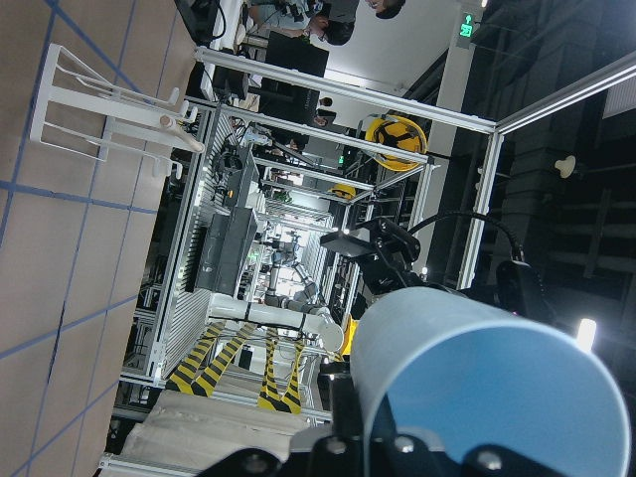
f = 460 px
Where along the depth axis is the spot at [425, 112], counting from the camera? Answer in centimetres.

It's roughly 132.2 centimetres from the lens.

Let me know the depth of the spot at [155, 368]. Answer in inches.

Roughly 73.6 inches from the viewpoint.

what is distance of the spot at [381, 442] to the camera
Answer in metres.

The camera is 0.117 metres from the spot at [381, 442].

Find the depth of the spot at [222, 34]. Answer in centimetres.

The depth is 141.0 centimetres.

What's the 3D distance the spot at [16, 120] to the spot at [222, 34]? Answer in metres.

Roughly 0.974 metres.

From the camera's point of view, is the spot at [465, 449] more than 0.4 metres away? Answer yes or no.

No.

